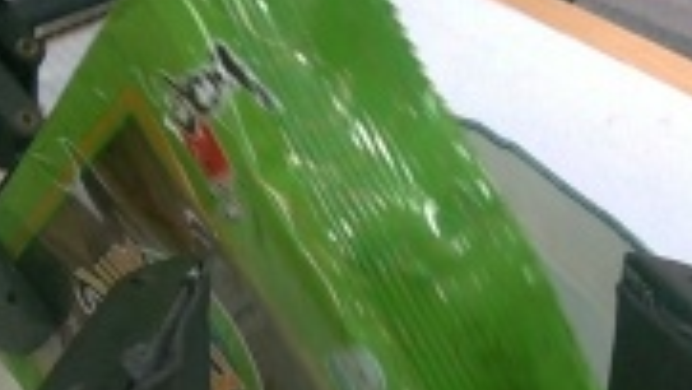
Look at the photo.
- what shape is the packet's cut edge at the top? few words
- zigzag, like saw teeth
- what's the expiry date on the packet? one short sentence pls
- I can't tell the expiry date from this photo.
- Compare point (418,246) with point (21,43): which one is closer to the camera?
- point (418,246)
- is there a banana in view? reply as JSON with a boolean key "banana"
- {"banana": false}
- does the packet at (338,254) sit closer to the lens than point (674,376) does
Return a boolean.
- false
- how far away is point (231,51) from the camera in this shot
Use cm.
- 13.8 centimeters
